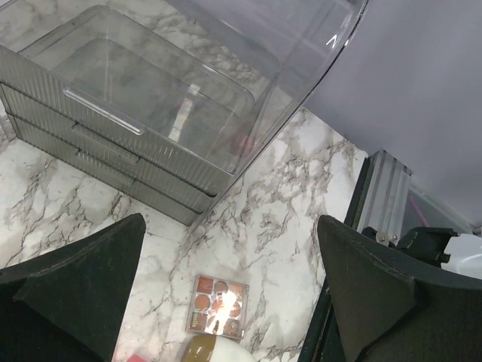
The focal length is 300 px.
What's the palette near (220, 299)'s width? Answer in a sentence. The palette near (220, 299) is roughly 7.0 cm across.
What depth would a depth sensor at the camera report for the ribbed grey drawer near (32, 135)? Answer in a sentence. The z-distance from the camera to the ribbed grey drawer near (32, 135) is 34.4 cm.
